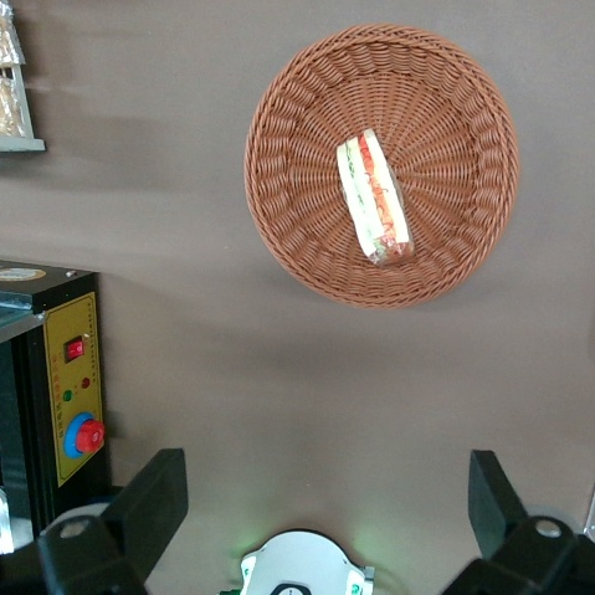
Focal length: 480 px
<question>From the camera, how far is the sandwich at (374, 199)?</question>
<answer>484 millimeters</answer>
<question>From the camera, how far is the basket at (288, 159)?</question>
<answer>556 millimeters</answer>
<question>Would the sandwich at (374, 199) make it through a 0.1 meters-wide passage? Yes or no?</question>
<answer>yes</answer>
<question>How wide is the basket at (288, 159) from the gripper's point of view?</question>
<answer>291 millimeters</answer>
